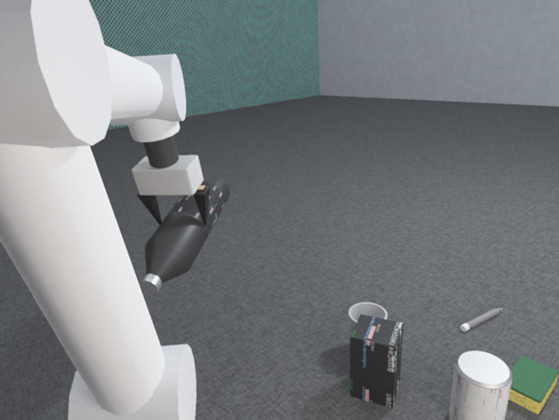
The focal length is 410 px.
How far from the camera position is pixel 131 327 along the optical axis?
360mm

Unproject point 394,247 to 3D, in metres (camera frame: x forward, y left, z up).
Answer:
(1.189, -0.333, -0.108)

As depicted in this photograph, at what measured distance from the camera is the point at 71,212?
276mm

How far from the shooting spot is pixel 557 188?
1.558 meters

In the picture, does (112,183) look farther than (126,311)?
Yes

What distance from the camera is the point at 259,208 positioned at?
155.4cm

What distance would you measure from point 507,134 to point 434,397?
2.255 metres

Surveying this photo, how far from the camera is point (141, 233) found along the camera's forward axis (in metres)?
1.397

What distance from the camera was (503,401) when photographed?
1.869 ft

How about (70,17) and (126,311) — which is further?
(126,311)

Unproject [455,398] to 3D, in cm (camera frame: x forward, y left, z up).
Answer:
(60.6, -26.0, -27.8)

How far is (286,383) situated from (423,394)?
0.231m

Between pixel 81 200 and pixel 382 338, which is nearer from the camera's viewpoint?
pixel 81 200

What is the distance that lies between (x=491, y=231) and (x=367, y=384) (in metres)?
0.799

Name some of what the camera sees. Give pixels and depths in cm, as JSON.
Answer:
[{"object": "sponge", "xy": [532, 383], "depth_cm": 65.8}, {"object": "bottle", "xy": [182, 235], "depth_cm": 71.0}, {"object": "marker", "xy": [480, 319], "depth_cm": 84.2}, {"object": "box", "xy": [376, 360], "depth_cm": 64.3}]

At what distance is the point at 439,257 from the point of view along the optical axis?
1119 millimetres

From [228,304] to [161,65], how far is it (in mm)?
574

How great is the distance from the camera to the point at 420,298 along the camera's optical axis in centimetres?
94.5
